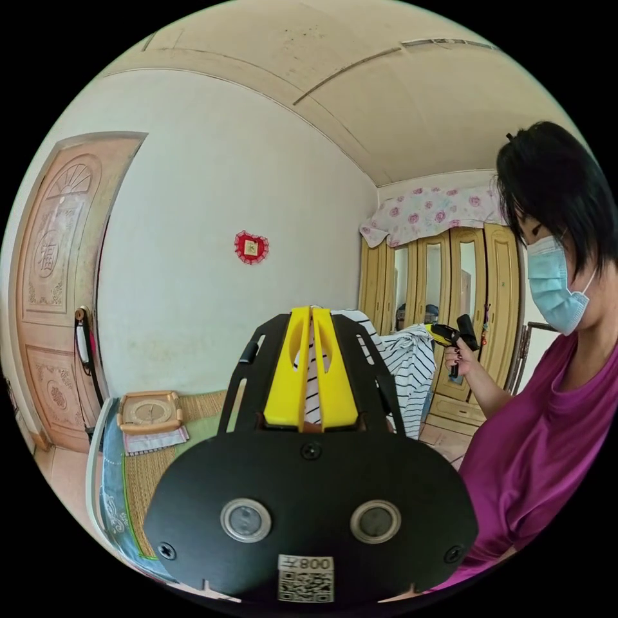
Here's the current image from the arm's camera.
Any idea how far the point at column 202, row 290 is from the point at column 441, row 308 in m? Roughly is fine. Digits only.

3.1

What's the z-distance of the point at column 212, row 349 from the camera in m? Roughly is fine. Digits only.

1.7

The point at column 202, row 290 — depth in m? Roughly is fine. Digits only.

1.5

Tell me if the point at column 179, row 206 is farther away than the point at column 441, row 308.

no

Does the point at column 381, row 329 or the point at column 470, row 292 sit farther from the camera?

point at column 381, row 329

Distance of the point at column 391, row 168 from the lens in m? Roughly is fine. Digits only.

2.9

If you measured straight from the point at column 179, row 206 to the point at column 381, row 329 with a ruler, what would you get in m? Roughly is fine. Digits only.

3.2

